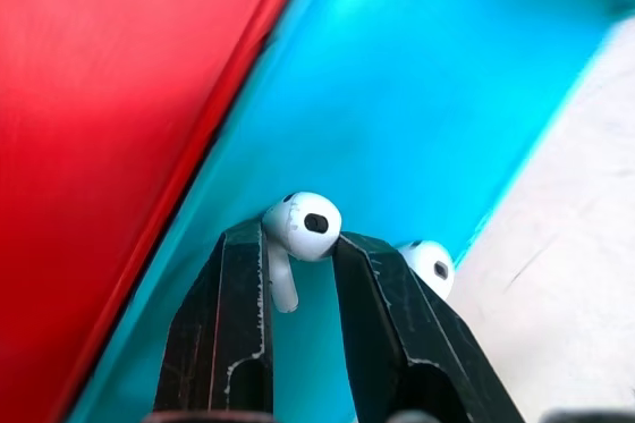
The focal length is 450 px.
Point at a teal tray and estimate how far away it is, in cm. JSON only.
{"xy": [415, 72], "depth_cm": 10.9}
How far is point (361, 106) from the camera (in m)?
0.11
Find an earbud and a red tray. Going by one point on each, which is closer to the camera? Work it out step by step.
Earbud: at (430, 261), depth: about 11.0 cm
Red tray: at (83, 66), depth: about 9.0 cm
Depths: 9.0 < 11.0
Closer: red tray
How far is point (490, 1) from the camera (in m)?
0.11
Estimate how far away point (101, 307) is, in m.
0.09
